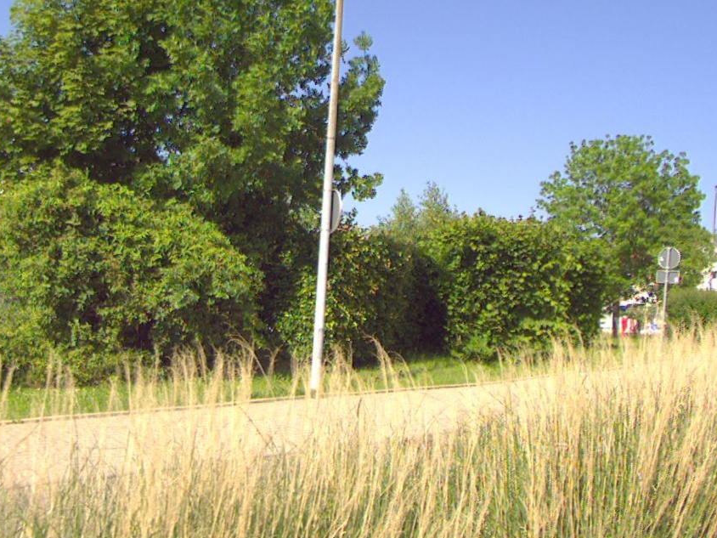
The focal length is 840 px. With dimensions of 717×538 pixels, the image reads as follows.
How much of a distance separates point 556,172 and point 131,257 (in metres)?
46.2

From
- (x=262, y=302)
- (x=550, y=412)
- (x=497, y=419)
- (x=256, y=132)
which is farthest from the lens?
(x=262, y=302)

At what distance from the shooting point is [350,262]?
14546 millimetres

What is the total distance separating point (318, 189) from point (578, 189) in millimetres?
39665

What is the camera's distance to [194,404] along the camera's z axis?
9763mm

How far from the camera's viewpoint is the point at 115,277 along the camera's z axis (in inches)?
450

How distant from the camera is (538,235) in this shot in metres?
18.7

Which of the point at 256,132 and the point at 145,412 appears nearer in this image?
the point at 145,412

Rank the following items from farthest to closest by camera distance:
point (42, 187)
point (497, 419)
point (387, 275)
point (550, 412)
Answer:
point (387, 275) → point (42, 187) → point (497, 419) → point (550, 412)

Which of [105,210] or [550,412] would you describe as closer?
[550,412]

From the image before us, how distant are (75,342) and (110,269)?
3.64ft

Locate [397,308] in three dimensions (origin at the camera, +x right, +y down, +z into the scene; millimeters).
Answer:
(743, 782, 17859)

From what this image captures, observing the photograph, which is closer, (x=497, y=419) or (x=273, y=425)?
(x=497, y=419)

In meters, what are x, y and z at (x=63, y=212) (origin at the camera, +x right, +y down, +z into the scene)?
(-4.07, -0.77, 11.09)

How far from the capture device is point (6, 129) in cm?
1295

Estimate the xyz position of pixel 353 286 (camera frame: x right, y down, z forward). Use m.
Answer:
(-0.13, 0.30, 14.83)

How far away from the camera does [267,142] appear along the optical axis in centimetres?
1242

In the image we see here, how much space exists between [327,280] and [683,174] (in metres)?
39.2

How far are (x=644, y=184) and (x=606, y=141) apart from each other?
348cm

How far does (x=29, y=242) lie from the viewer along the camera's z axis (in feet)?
38.2

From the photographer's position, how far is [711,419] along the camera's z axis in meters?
3.22

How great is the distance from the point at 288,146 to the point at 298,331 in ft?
10.5

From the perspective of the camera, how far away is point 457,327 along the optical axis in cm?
1839
